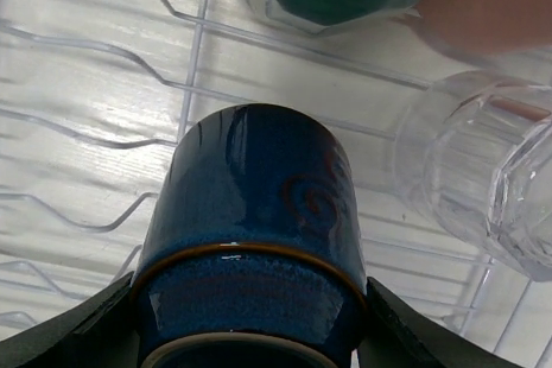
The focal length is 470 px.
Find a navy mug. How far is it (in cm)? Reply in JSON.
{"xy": [248, 285], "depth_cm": 10.0}
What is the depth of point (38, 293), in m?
0.30
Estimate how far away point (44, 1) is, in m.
0.23
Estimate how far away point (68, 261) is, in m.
0.29
